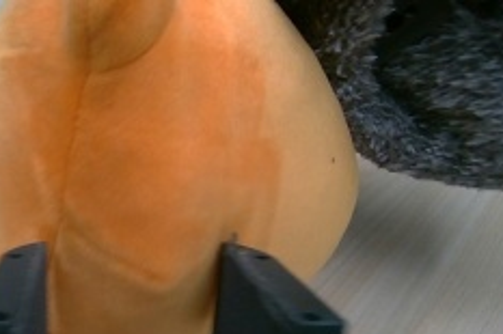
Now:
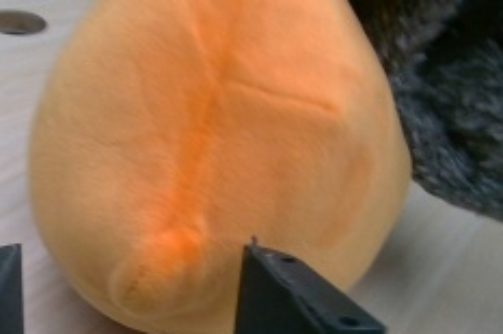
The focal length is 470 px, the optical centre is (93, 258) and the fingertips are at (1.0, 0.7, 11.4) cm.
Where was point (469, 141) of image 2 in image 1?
[451, 120]
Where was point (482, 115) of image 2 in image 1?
[460, 93]
